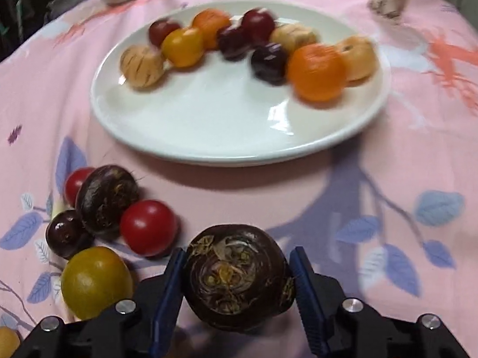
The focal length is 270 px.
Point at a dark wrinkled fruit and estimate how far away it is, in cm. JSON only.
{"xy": [238, 282], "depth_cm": 9.4}
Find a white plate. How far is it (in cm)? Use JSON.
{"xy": [213, 113], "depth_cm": 20.1}
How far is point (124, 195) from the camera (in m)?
0.14
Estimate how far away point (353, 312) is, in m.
0.07
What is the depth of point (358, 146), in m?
0.18
